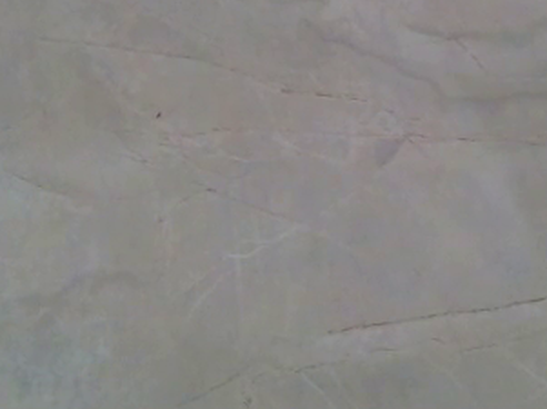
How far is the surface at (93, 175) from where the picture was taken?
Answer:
Roughly 18.6cm
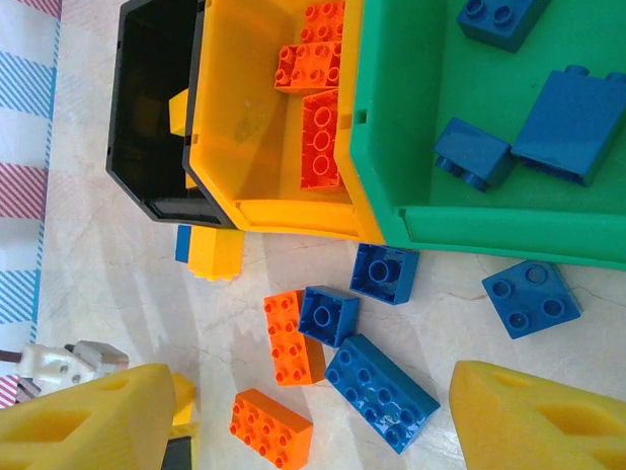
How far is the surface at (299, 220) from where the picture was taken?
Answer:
Roughly 25.2cm
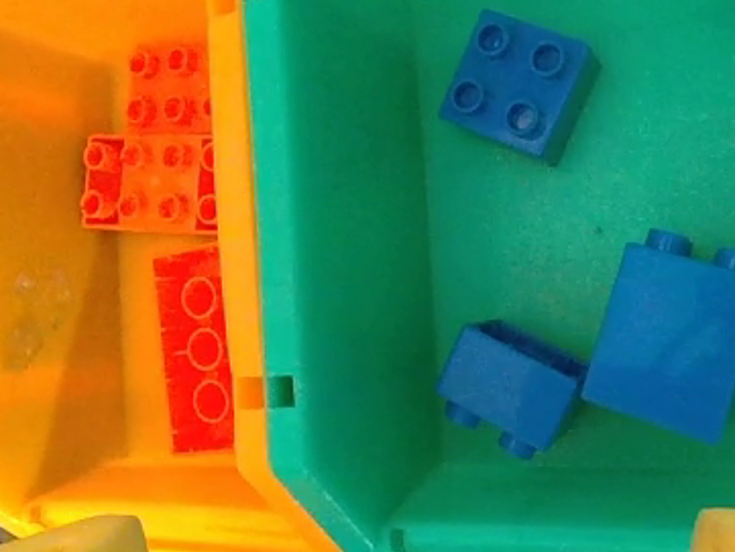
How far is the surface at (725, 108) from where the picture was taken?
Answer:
Roughly 20.2cm
